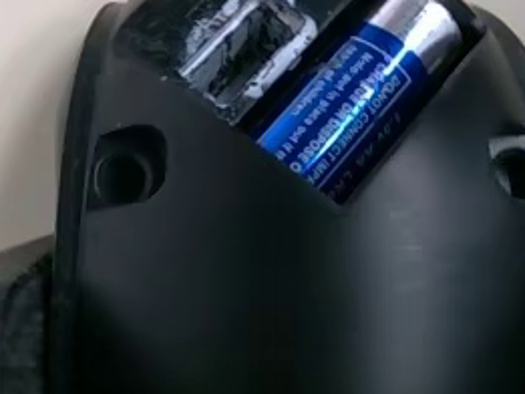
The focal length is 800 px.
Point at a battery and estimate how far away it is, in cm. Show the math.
Position in the image: (357, 105)
Endpoints: (330, 56), (407, 124)
Apparent size = √((407 - 330)² + (124 - 56)²) = 103 px
Real size ≈ 1.2 cm
Depth = focal length × real size / apparent size = 800 × 1.2 / 103 = 9.3 cm
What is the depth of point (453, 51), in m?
0.092
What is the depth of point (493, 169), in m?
0.086
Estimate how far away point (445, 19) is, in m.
0.093
